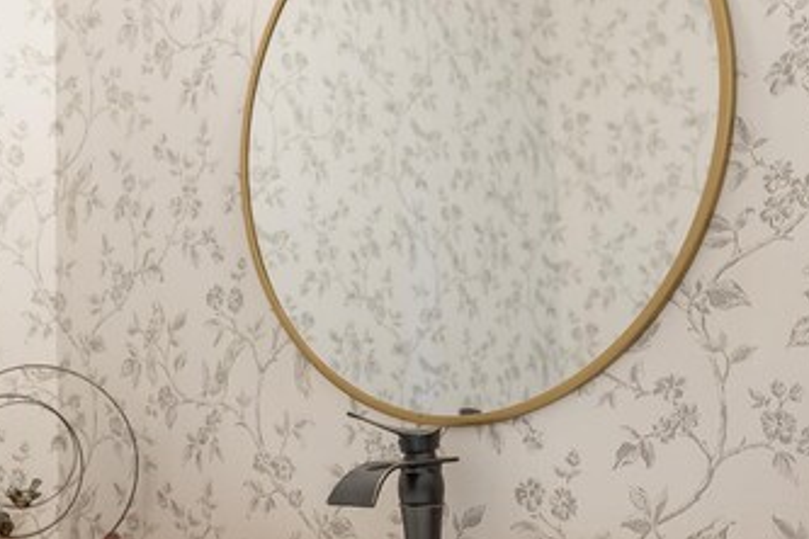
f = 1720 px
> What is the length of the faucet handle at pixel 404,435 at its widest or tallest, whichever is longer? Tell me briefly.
Probably 0.09 m.
